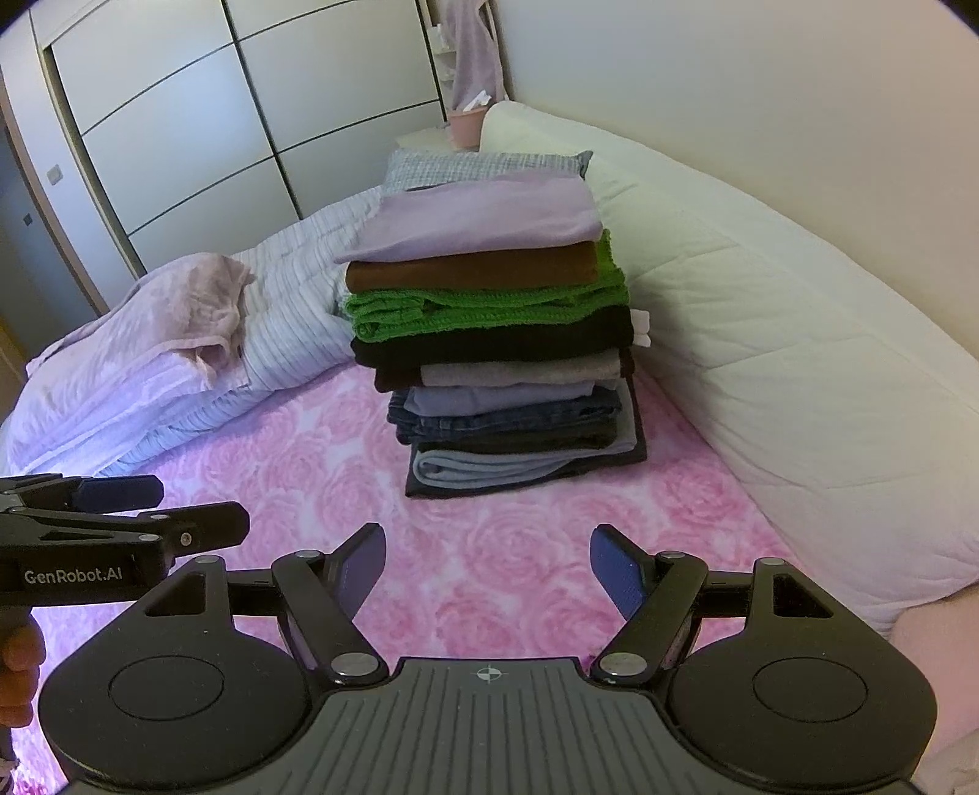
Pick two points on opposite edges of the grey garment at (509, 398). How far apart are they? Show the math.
Actual size ≈ 21.3 cm
Endpoints: (405, 402), (580, 396)
Size in pixels = √((580 − 405)² + (402 − 396)²) = 175 px
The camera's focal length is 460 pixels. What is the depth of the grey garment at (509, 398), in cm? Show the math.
Depth = focal length × actual size ÷ size in pixels = 460 × 21.3 ÷ 175 = 56.0 cm
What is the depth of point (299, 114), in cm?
158.8
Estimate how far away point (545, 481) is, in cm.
64.5
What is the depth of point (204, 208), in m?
1.718
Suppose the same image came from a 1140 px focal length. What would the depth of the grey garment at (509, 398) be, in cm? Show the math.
Depth = focal length × actual size ÷ size in pixels = 1140 × 21.3 ÷ 175 = 138.8 cm
